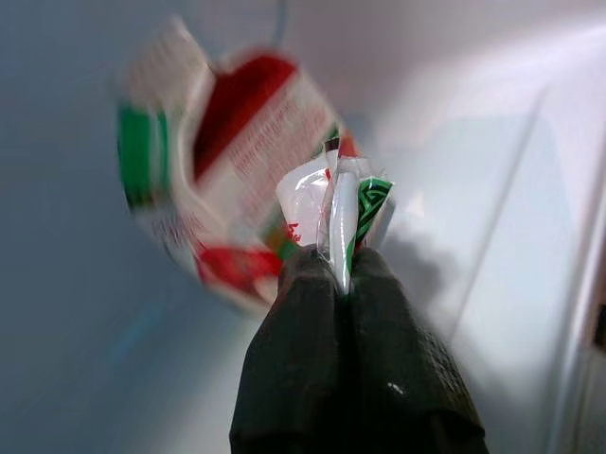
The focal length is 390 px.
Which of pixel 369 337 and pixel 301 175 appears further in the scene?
pixel 301 175

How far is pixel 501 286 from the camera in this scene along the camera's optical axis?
129 mm

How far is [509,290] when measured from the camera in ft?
0.415

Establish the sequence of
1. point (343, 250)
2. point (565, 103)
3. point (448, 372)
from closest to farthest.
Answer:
point (448, 372) < point (343, 250) < point (565, 103)

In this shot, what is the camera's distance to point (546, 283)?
12.3 cm

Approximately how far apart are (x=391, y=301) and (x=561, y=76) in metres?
0.175

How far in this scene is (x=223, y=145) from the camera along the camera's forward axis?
0.133m

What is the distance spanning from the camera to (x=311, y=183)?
10.5cm

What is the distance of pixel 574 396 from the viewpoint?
110 mm

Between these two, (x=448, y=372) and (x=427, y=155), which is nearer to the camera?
(x=448, y=372)

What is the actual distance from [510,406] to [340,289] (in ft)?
0.219

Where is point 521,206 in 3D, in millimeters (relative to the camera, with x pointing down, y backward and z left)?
(-8, -146, -82)

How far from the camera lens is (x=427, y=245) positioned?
0.155 metres

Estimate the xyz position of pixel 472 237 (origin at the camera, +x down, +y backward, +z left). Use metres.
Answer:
(0.004, -0.148, -0.064)

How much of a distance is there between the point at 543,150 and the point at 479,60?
0.088m

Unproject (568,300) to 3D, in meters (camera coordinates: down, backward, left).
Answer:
(0.023, -0.118, -0.081)

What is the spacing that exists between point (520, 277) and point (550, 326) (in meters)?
0.019

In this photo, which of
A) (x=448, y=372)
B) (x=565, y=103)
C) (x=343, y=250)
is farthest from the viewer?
(x=565, y=103)

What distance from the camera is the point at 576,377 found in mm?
111

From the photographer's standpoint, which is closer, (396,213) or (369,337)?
(369,337)

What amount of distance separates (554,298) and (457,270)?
31 mm

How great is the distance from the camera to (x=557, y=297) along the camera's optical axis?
0.389ft
